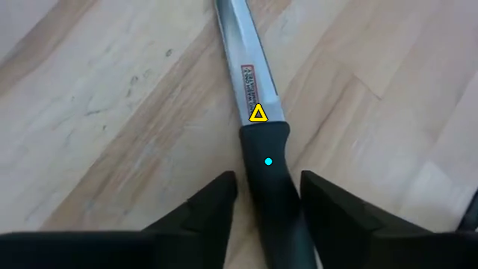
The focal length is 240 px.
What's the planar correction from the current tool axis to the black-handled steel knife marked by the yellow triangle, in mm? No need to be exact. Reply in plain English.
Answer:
The alignment correction needed for the black-handled steel knife marked by the yellow triangle in the gripper's frame is 3 mm to the left and 31 mm up.
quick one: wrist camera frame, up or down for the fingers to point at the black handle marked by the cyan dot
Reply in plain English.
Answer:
In this camera frame, the fingers aim at the black handle marked by the cyan dot once they move up.
